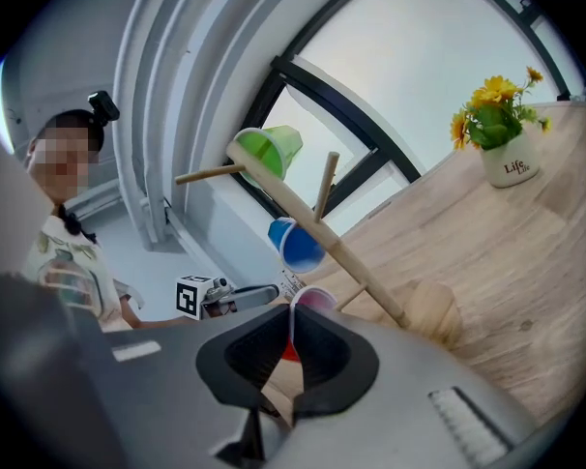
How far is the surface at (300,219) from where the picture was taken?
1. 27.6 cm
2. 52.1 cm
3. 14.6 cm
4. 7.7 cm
3.
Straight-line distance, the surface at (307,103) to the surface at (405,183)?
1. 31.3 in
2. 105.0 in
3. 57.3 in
1.
